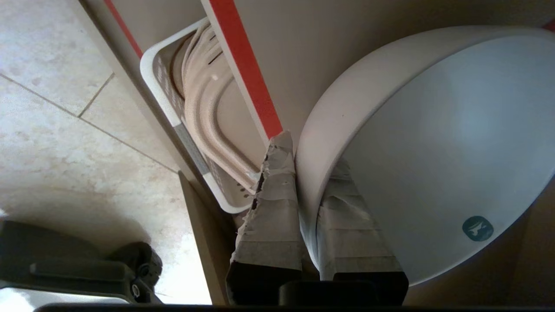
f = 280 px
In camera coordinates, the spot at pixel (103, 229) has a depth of 66.2 cm.
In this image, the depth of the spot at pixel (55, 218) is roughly 60.7 cm.
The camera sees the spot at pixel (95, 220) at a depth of 64.5 cm.
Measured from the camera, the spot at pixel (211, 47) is 22.4 cm away.
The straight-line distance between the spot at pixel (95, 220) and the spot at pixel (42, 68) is 33.8 cm.
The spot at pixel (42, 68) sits 49.1 cm from the camera.
